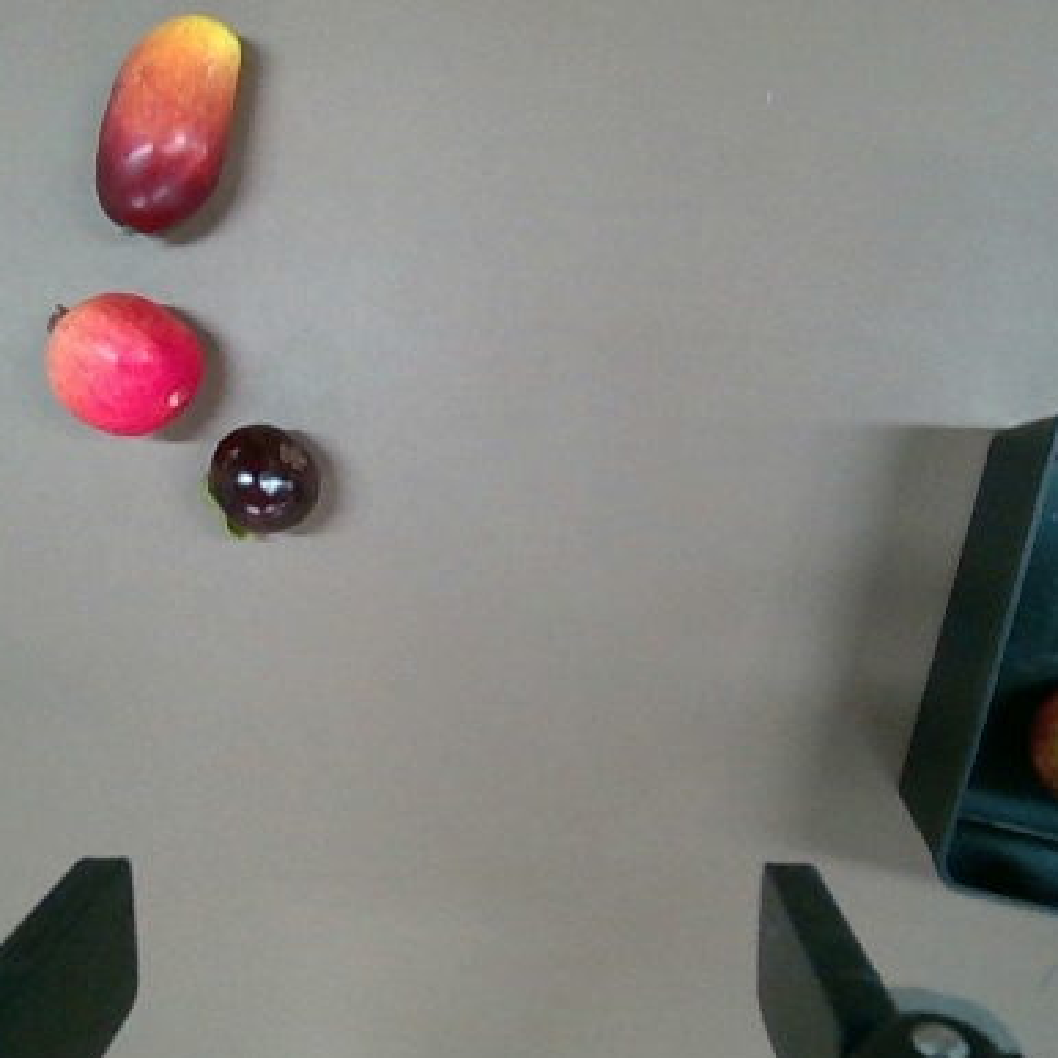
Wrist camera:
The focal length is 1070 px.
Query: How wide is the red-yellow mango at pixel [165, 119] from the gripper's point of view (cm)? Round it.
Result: 6 cm
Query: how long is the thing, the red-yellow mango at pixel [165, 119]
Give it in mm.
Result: 115 mm
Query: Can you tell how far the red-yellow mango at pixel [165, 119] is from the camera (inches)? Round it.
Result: 22 in
